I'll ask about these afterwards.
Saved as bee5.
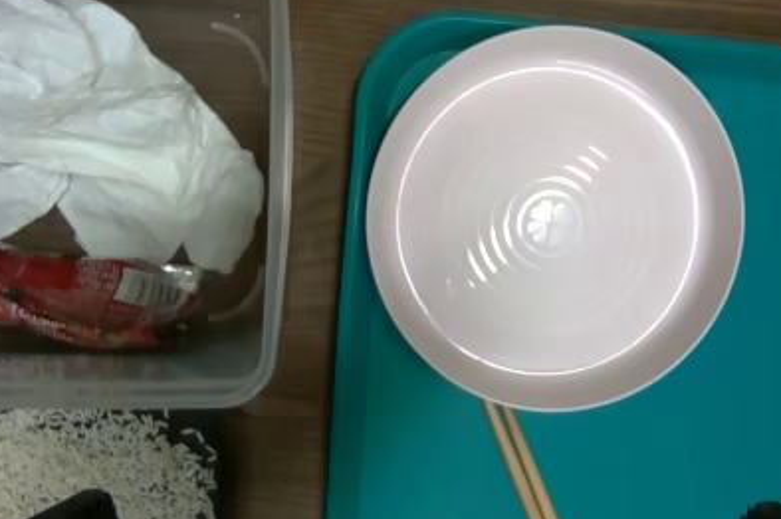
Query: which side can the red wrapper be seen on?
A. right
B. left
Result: B.
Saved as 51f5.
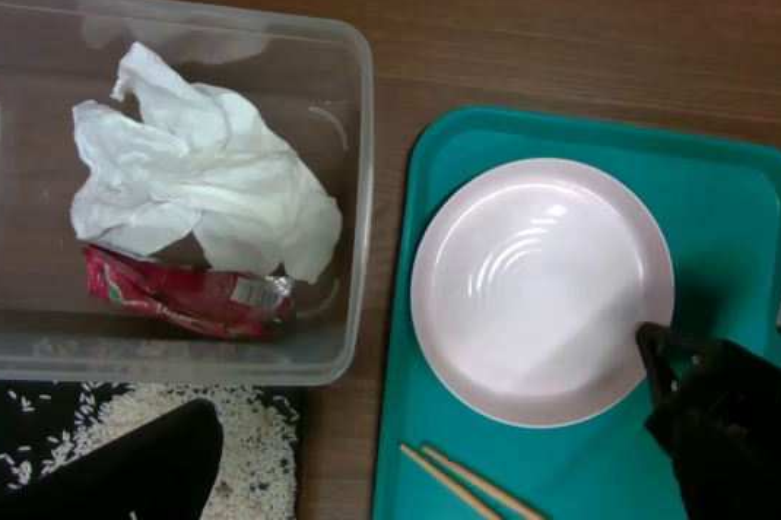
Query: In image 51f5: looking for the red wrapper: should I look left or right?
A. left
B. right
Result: A.
